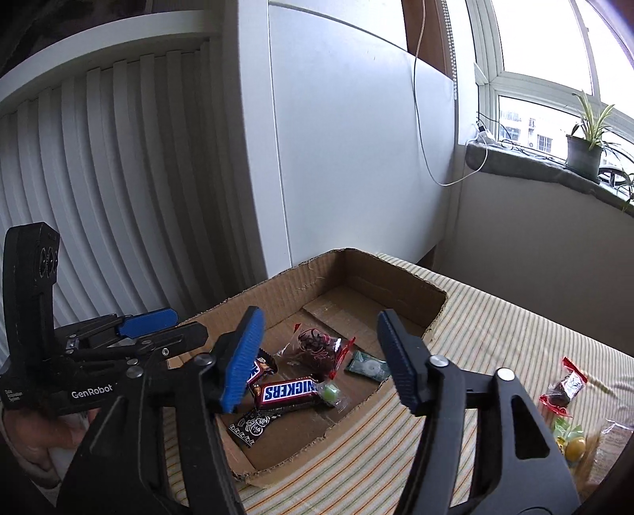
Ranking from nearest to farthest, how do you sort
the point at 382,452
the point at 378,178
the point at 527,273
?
the point at 382,452, the point at 378,178, the point at 527,273

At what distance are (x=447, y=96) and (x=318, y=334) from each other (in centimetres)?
64.1

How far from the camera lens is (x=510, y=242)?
1.803ft

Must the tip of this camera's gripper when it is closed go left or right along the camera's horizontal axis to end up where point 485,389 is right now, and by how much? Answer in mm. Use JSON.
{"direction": "right", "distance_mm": 56}

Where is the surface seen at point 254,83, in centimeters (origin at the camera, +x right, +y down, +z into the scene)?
(-5.8, -15.3, 18.0)

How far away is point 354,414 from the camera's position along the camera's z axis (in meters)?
0.140

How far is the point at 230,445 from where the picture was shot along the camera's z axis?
139 mm

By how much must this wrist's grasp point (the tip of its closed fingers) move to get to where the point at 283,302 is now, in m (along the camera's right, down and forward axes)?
(-0.044, 0.027, 0.158)

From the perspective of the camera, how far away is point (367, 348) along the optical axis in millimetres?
245

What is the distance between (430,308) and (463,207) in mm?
547

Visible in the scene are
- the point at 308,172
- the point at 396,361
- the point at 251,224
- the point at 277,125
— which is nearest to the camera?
the point at 396,361

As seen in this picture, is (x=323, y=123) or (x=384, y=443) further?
(x=323, y=123)

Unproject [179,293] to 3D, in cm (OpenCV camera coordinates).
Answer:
(-21.5, 6.7, 33.1)

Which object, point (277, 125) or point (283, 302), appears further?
point (283, 302)

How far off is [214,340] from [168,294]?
0.485 feet

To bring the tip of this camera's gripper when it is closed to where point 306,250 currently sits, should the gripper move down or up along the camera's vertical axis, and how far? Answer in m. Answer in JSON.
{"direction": "up", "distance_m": 0.036}

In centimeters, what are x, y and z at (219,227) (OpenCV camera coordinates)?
(-14.7, -3.4, 34.0)

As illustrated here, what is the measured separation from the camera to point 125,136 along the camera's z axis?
20.7cm

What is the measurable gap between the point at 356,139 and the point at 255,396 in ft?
1.066

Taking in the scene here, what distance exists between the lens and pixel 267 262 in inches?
10.33

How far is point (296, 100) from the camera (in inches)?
8.82

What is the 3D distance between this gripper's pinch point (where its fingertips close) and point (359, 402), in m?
0.124

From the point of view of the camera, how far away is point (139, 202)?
25.2cm

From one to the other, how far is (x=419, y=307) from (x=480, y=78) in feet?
3.982

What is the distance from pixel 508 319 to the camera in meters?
0.245

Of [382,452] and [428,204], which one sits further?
[428,204]

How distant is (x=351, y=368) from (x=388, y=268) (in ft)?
0.409
